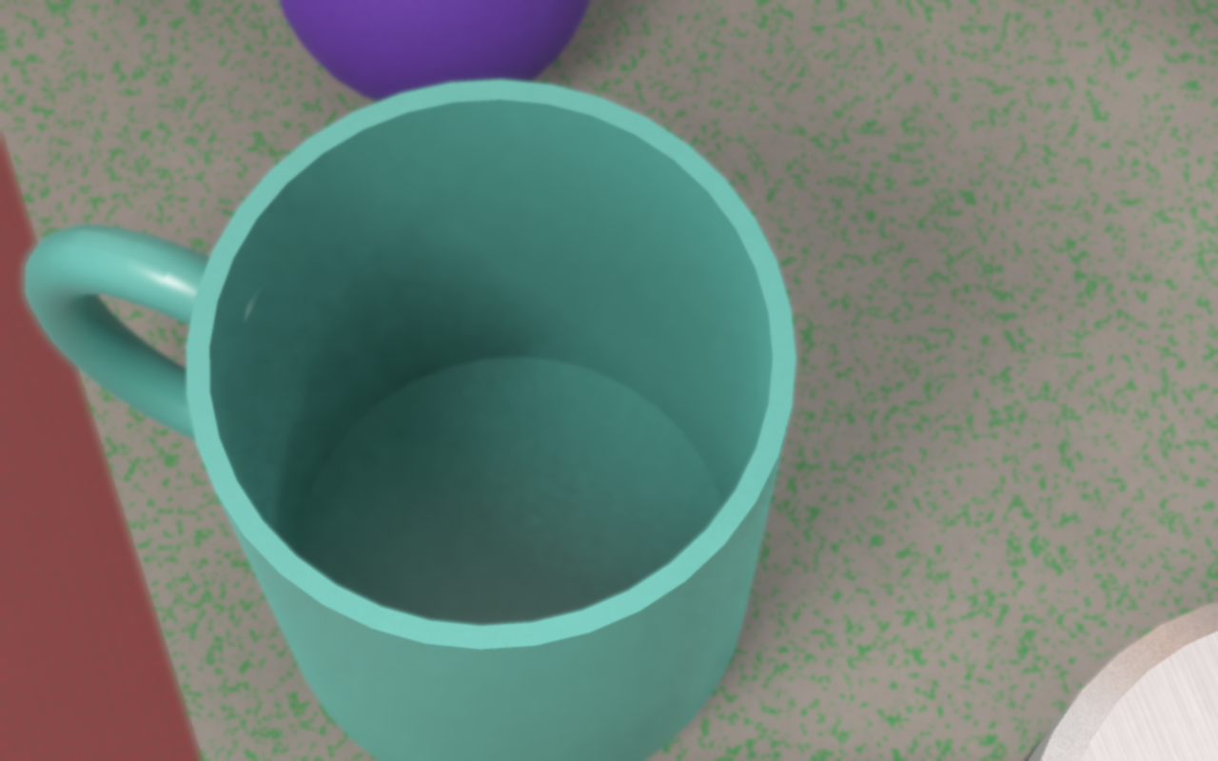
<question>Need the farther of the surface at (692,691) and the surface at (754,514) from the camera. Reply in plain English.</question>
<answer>Between the surface at (754,514) and the surface at (692,691), the one that lies farther from the camera is the surface at (692,691).</answer>
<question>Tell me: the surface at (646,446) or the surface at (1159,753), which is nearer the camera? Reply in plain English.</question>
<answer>Looking at the surface at (646,446) and the surface at (1159,753), what sits nearer the lens is the surface at (1159,753).</answer>
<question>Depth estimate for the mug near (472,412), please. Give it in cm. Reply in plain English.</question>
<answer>From where the picture was taken, the mug near (472,412) is about 41.2 centimetres away.</answer>
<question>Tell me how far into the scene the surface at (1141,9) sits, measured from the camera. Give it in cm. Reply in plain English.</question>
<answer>The camera is separated from the surface at (1141,9) by 44.5 centimetres.</answer>
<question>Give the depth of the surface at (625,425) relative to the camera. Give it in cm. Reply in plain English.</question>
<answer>The surface at (625,425) lies at roughly 41.1 centimetres from the camera.</answer>
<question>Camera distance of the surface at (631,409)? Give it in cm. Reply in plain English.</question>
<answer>Seen from the camera, the surface at (631,409) lies at a depth of 41.2 centimetres.</answer>
